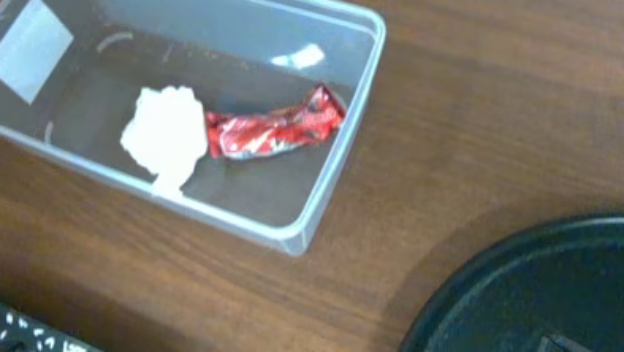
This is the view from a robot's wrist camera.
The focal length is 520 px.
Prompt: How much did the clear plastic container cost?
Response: The photo can't tell us what the container cost.

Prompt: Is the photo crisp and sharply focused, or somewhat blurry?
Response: The photo is somewhat blurry, with soft edges and little fine detail.

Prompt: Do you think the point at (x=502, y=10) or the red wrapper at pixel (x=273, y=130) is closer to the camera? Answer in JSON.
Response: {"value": "red wrapper at pixel (x=273, y=130)"}

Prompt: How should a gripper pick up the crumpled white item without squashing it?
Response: With a light, gentle pinch

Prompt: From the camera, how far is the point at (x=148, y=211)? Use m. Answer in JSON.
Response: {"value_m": 0.443}

